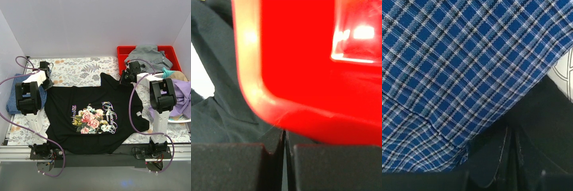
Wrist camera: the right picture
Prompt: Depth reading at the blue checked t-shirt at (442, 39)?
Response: That's 0.096 m.

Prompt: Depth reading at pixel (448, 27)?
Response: That's 0.094 m.

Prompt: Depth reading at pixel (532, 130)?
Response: That's 0.144 m.

